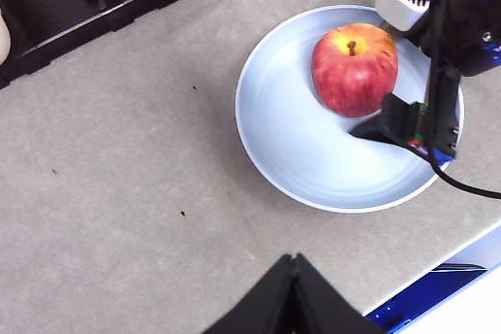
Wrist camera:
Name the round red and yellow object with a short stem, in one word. Apple
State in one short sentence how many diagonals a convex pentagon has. A convex pentagon has five diagonals.
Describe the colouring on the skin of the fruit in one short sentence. Its skin is mostly red, with a yellow patch around the stem.
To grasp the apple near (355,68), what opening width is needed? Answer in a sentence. The real-world width of the apple near (355,68) is close to 3.0 inches.
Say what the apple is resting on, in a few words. A pale blue plate.
